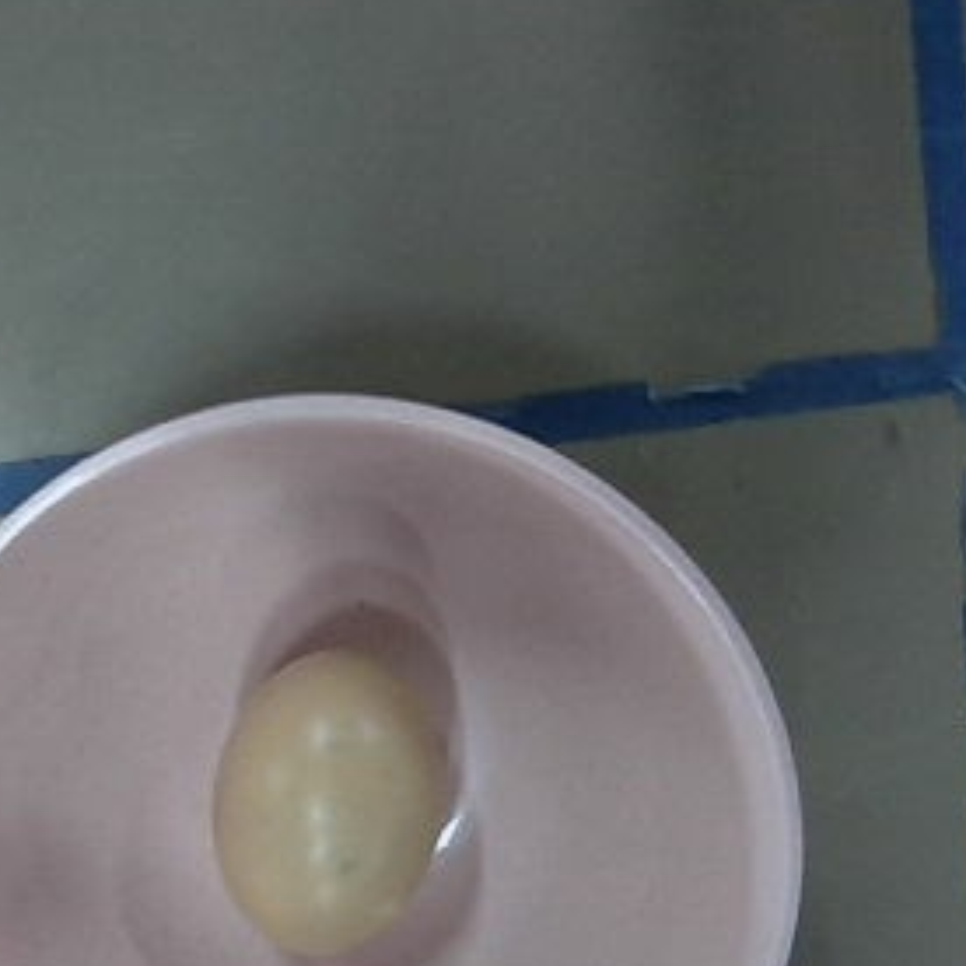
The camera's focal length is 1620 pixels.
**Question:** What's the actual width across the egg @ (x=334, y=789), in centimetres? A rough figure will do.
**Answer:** 4 centimetres

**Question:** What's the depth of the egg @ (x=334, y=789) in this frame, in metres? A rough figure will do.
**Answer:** 0.29 metres

